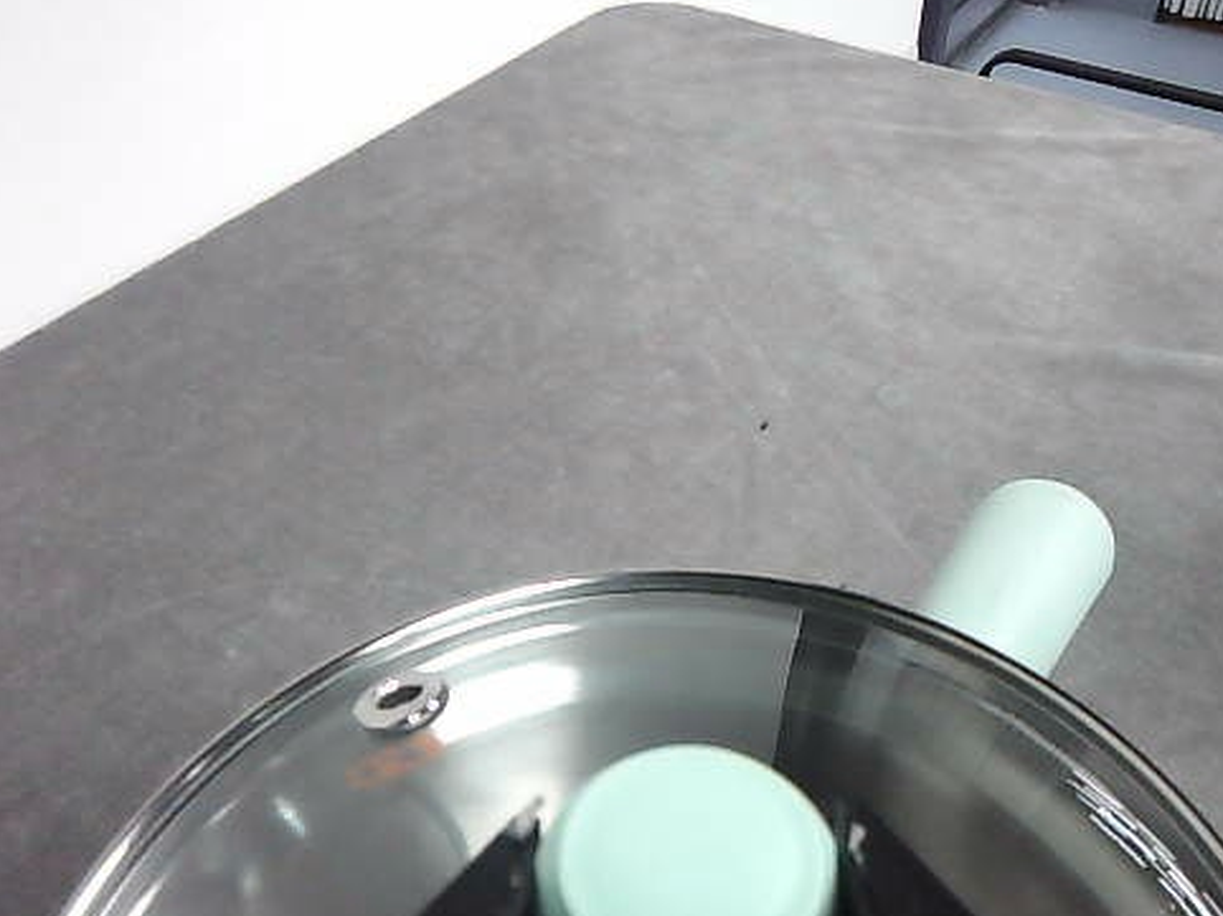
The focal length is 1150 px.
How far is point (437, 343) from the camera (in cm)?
48.3
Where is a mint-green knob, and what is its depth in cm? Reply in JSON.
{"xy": [683, 874], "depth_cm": 10.8}
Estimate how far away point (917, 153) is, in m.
0.623
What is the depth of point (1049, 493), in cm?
25.0
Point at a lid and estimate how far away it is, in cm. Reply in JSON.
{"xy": [290, 853], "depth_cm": 16.7}
